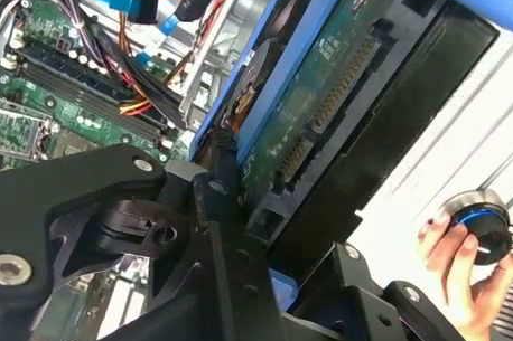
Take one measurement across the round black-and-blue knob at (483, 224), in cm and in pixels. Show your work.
Actual size ≈ 7.4 cm
Endpoints: (461, 192), (504, 255)
Apparent size = sqrt((504 - 461)^2 + (255 - 192)^2) = 76 px
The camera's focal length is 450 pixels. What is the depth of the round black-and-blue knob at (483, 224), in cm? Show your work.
Distance = focal length * actual size / apparent size = 450 * 7.4 / 76 = 43.8 cm
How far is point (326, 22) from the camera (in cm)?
12.4
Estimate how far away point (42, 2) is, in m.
0.363
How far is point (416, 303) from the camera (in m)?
0.113
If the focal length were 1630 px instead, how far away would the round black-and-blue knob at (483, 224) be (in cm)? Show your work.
Distance = focal length * actual size / apparent size = 1630 * 7.4 / 76 = 158.7 cm
